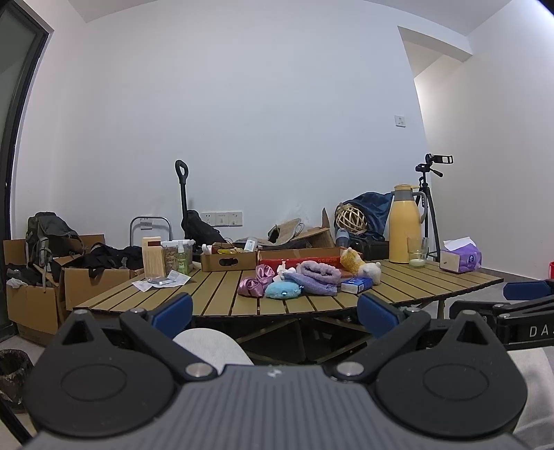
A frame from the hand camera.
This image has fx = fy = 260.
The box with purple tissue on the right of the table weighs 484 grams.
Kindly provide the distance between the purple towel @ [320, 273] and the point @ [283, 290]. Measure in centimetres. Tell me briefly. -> Just about 10.3 centimetres.
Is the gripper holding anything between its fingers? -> No, it's empty.
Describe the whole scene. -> A black gripper faces a long slatted table in a room with tall white walls. The table holds a cluster of soft-looking colourful items, some boxes, bags and a yellow jug-like container. Cardboard boxes and dark bags sit on the left, and a black tripod stands on the right.
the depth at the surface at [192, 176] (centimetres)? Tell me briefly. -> Somewhere near 154.2 centimetres.
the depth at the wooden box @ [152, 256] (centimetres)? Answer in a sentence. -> The wooden box @ [152, 256] sits about 83.1 centimetres away.
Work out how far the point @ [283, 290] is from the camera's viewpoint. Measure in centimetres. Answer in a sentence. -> The depth is 59.5 centimetres.
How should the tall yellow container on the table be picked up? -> Keep it upright and grip its handle.
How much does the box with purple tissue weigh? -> It weighs 484 grams.
